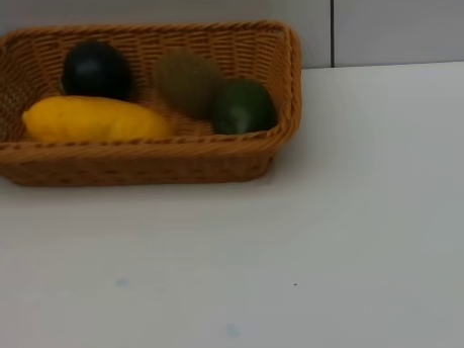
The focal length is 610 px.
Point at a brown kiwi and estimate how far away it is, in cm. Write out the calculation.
Pixel: (187, 78)
Endpoints: (175, 109), (196, 54)
Span in the image = √((196 − 175)² + (109 − 54)²) = 59 px
Actual span ≈ 5.3 cm
Depth = focal length × actual span ÷ span in the image = 610 × 5.3 ÷ 59 = 54.8 cm
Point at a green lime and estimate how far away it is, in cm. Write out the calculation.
Pixel: (244, 105)
Endpoints: (211, 106), (274, 106)
Span in the image = 274 − 211 = 63 px
Actual span ≈ 5.2 cm
Depth = focal length × actual span ÷ span in the image = 610 × 5.2 ÷ 63 = 50.3 cm
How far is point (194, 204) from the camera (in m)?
0.50
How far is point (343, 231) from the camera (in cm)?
47.4
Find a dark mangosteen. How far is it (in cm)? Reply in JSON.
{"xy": [96, 70], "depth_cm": 54.8}
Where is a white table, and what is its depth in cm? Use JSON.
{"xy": [425, 236], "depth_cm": 46.7}
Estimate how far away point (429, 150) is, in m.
0.54
